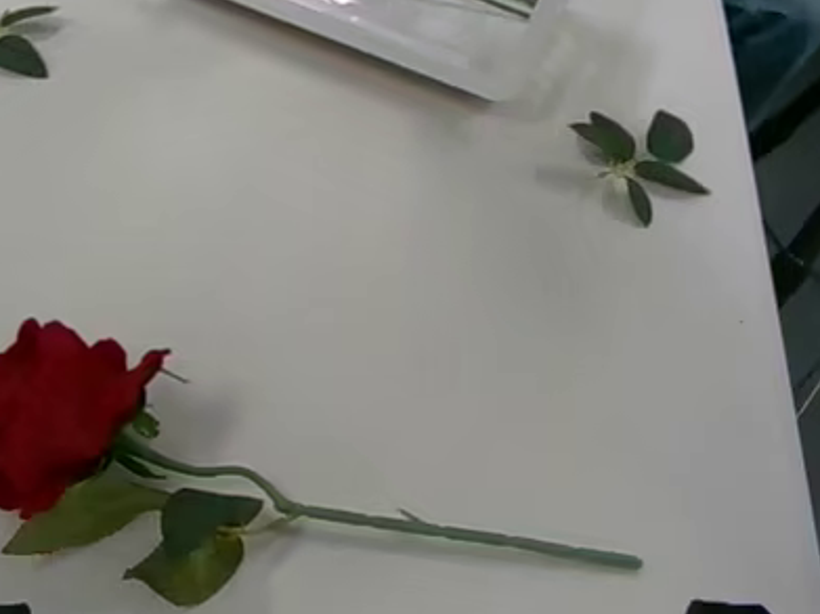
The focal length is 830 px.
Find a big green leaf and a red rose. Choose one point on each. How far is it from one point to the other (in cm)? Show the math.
Big green leaf: pixel (103, 506), depth ≈ 34.4 cm
Red rose: pixel (47, 413), depth ≈ 33.3 cm
Difference in the image plane ≈ 4.6 cm
Depth difference = 34.4 - 33.3 = 1.1 cm
Distance = sqrt(difference in the image plane^2 + depth difference^2) = sqrt(4.6^2 + 1.1^2) = 4.7 cm
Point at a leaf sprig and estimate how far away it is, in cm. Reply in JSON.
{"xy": [670, 143], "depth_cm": 65.1}
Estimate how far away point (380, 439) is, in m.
0.420
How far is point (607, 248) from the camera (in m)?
0.556
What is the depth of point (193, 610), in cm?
34.5
